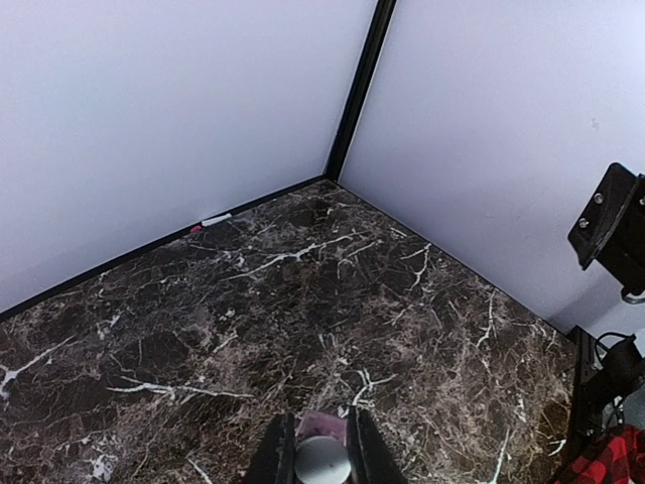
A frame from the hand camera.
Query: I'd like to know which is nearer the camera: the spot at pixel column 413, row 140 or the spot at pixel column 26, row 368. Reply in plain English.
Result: It looks like the spot at pixel column 26, row 368 is nearer.
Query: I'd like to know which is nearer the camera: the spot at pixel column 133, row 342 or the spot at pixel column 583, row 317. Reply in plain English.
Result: It looks like the spot at pixel column 133, row 342 is nearer.
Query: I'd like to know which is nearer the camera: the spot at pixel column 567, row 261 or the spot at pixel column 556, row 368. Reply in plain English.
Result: It looks like the spot at pixel column 556, row 368 is nearer.
